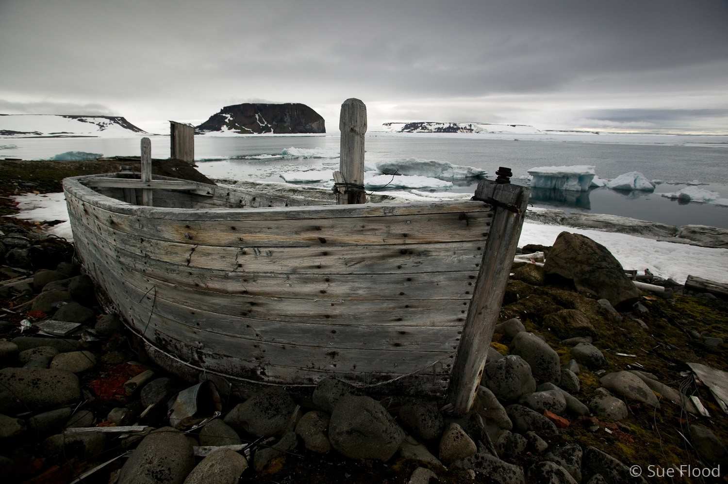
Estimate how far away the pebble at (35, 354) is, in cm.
312.1
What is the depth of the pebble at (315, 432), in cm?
237.9
